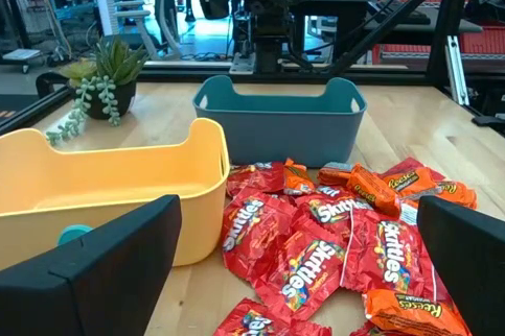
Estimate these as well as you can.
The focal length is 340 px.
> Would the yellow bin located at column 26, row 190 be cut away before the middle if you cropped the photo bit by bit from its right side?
no
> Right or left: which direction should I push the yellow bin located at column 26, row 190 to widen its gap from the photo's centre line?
left
